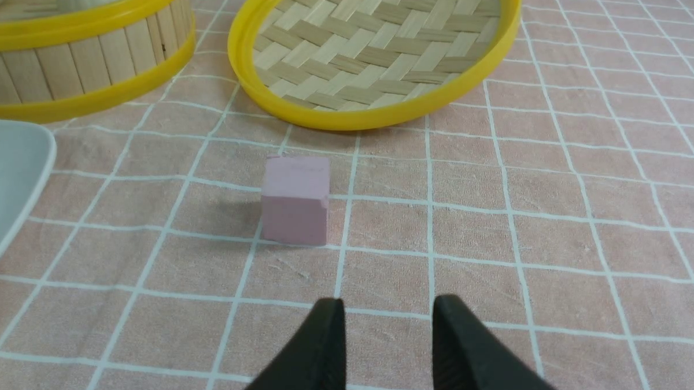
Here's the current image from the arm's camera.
Locate the basket wall and estimate the distance from the camera (inches). Write none for anything that's not in the picture.
Answer:
(84, 58), 14 in
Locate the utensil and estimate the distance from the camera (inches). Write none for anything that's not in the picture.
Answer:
none
Is there a cube in view? Return a boolean.
Answer:
true
what depth is the lid at (379, 47) at
Roughly is fine. Write none for anything that's not in the picture.
Answer:
about 16 in
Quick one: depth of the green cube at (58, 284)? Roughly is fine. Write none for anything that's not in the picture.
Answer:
none
Estimate the camera's range to the spot at (242, 282). Roughly is fine.
Answer:
about 10 in
